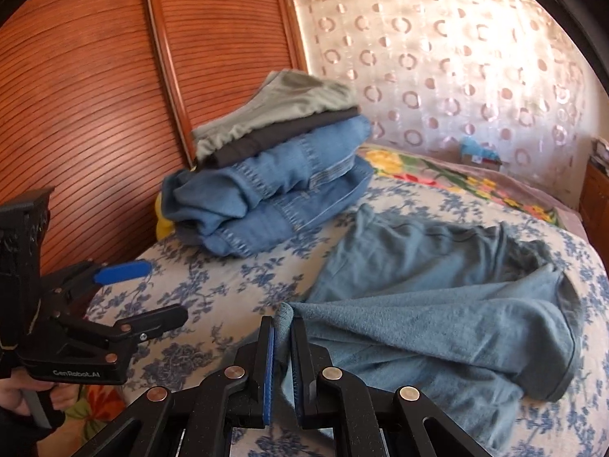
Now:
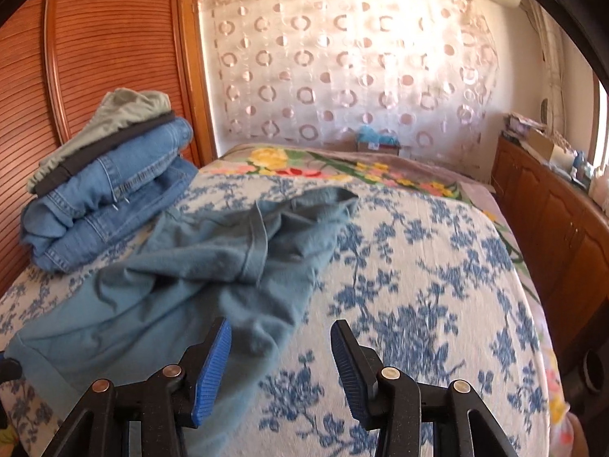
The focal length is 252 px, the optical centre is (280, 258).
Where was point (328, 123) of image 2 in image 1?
[433, 131]
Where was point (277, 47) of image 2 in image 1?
[381, 48]
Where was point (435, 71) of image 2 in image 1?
[532, 87]
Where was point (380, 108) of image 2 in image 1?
[482, 120]
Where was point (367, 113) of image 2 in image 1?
[470, 124]
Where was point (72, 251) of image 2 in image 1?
[258, 236]
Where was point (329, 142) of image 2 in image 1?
[433, 149]
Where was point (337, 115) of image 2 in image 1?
[442, 124]
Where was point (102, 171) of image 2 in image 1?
[302, 153]
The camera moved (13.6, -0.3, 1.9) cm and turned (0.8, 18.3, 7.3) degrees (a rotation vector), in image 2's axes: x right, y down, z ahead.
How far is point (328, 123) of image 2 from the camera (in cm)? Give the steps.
In image 1: (433, 131)
Lens distortion: too large to triangulate
Depth by eye ≈ 173.9 cm
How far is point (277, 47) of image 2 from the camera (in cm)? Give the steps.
In image 1: (381, 48)
Lens distortion: too large to triangulate
Depth by eye ≈ 142.1 cm
